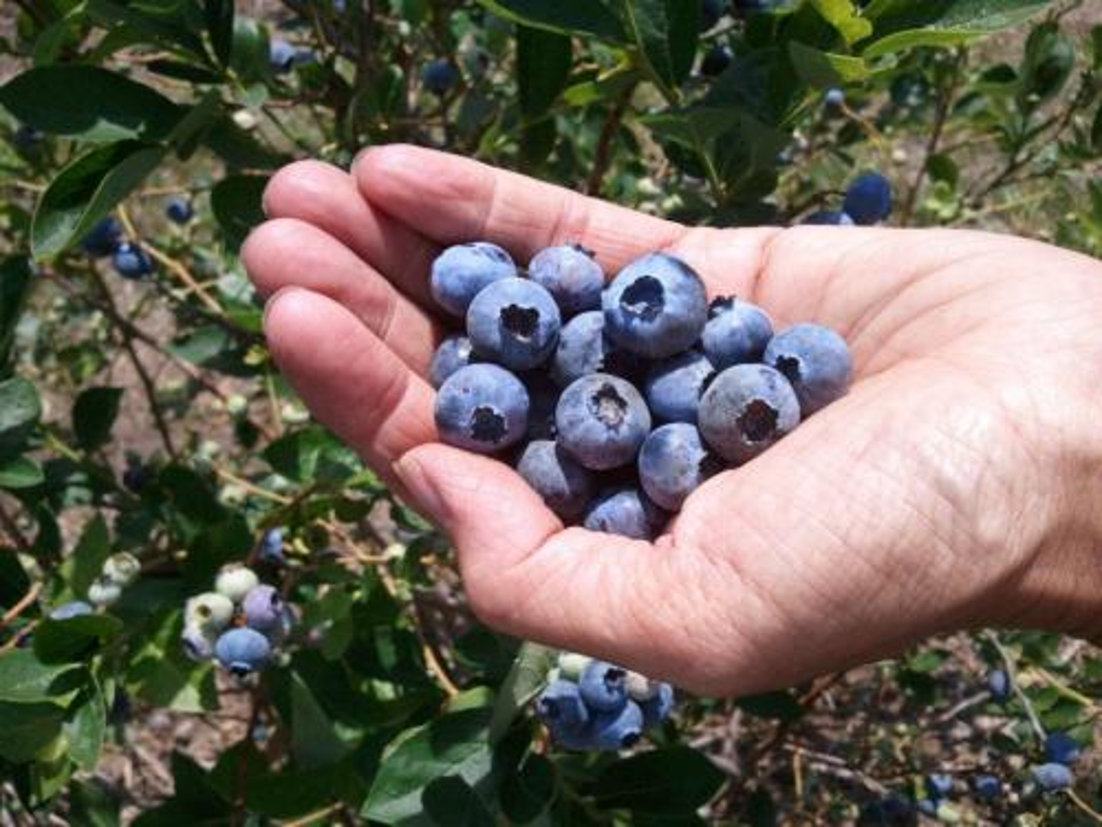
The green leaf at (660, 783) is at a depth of 527 mm.
